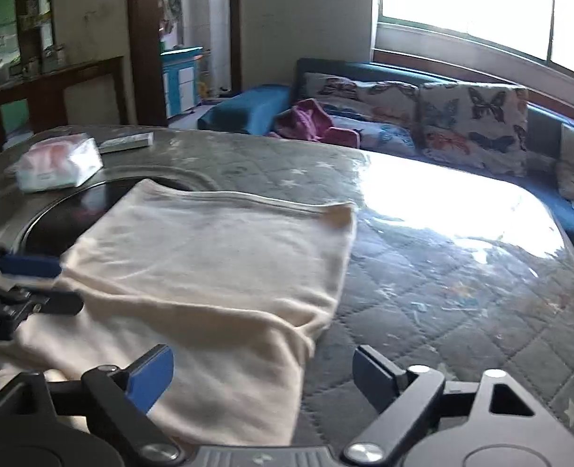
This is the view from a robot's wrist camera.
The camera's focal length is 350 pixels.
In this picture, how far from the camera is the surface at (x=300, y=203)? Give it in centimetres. 42.6 cm
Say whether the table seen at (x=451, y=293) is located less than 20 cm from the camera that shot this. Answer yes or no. no
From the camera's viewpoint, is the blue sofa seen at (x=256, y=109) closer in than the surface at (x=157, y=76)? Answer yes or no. yes
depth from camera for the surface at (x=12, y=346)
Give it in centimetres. 20.4 cm
